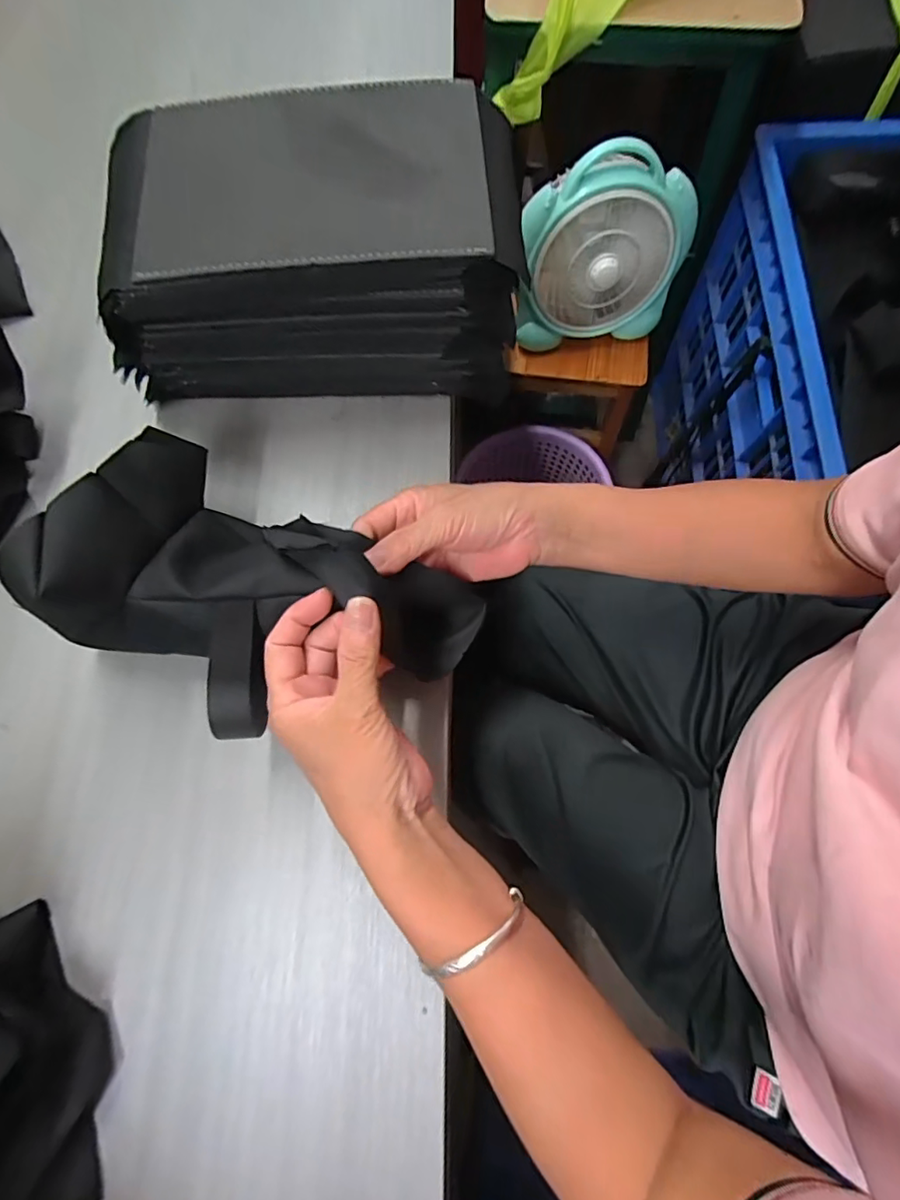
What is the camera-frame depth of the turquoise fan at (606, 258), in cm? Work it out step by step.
Edges: (617, 137), (617, 339)
Physical size across the line of sight ~ 27.8 cm
Size in pixels = 339 - 137 = 202 px
Focal length ~ 550 px
Distance from the camera = focal length * physical size / size in pixels = 550 * 27.8 / 202 = 75.7 cm
